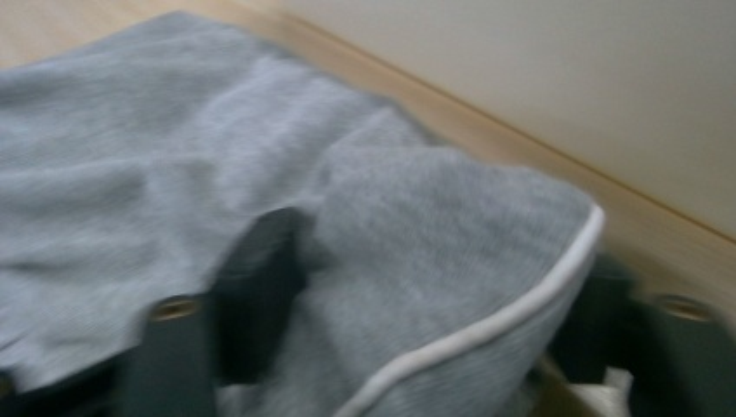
Along the viewing direction, how far away is the point at column 688, row 216? Tell me briefly.
106 mm or so.
How much distance separates the camera from the point at column 587, row 101? Tell me briefly.
126 mm from the camera.
Is it the case that the point at column 346, row 150 is closer to the camera than the point at column 275, row 61? Write 1 for yes and 0 for no.
1
What depth does the camera see the point at column 191, row 271 at? Tell me briefly.
Estimated at 106 mm.
quick q: the point at column 231, row 350 farther from cam than the point at column 65, row 115? Write 1 for yes and 0 for no.
0
The point at column 688, row 216 to the point at column 587, row 101, how far? Answer in a sentence.
That's roughly 46 mm.
